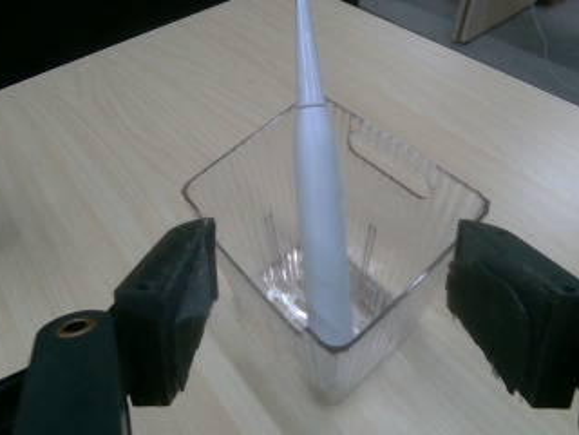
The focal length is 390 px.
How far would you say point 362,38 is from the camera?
468 mm

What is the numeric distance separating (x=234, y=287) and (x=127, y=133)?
0.762ft

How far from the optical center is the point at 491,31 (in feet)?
5.488

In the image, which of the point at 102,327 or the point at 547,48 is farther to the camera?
the point at 547,48

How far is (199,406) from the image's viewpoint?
0.227 metres

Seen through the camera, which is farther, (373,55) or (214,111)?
(373,55)

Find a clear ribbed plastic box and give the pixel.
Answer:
[408, 194]

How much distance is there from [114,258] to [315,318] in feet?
0.579

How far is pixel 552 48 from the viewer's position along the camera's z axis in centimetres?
156.5

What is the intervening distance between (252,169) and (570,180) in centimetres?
26.8

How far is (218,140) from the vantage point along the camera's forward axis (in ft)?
1.214

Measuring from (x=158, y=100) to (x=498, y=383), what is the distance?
390 millimetres

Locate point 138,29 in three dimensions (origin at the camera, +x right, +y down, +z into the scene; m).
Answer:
(-0.244, -0.303, 0.638)

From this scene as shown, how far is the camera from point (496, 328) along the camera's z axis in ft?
0.259

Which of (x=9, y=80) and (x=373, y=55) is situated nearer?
(x=373, y=55)

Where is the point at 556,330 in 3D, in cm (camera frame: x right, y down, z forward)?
(4.5, 1.9, 6.5)

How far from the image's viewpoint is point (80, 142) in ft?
1.254

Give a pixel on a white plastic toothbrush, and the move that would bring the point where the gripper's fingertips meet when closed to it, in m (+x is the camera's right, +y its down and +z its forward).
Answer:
[319,218], offset (0.004, -0.006, 0.083)

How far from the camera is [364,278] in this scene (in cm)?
26.7
